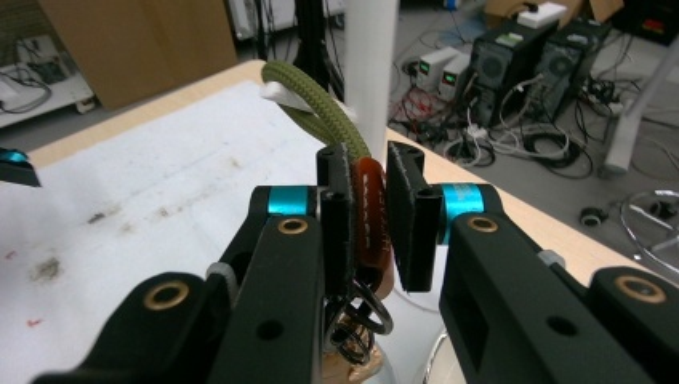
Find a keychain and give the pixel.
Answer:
[369,216]

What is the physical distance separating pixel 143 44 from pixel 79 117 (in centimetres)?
49.8

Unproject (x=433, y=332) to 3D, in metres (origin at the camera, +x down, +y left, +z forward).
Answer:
(0.105, -0.070, 0.258)

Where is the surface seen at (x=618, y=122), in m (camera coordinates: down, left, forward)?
(-0.285, -1.151, 1.420)

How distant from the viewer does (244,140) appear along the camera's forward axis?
1.513 feet

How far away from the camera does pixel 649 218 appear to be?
1.107 meters

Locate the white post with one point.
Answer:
(369,72)

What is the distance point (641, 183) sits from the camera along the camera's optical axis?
1.240m

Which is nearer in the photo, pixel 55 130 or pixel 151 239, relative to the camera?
pixel 151 239

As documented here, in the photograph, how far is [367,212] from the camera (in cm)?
11.1

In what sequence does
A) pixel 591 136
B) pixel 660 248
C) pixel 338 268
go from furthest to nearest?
pixel 591 136, pixel 660 248, pixel 338 268

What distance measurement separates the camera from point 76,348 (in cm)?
27.8

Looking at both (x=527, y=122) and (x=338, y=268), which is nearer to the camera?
(x=338, y=268)

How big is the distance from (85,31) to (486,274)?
2.022 m

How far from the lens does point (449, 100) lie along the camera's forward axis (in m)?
1.612

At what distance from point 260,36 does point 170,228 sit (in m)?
1.004

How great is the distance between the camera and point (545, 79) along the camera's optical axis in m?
1.379

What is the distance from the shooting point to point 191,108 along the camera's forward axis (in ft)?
1.713

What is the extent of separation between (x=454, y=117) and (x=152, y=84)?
5.103 ft
